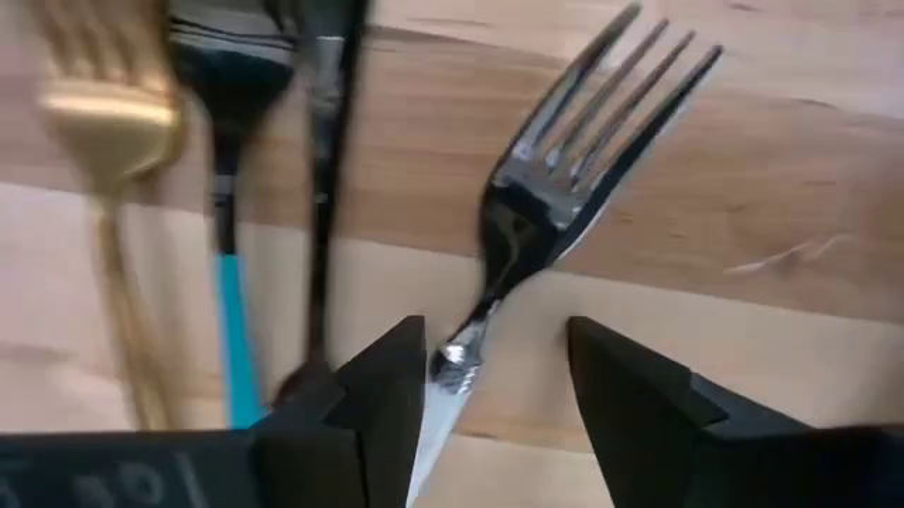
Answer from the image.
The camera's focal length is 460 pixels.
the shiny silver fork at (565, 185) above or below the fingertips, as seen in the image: above
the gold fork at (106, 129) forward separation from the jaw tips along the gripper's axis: 6 mm
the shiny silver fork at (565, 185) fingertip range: 37 mm
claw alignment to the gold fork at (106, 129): 88 mm to the left and 46 mm up
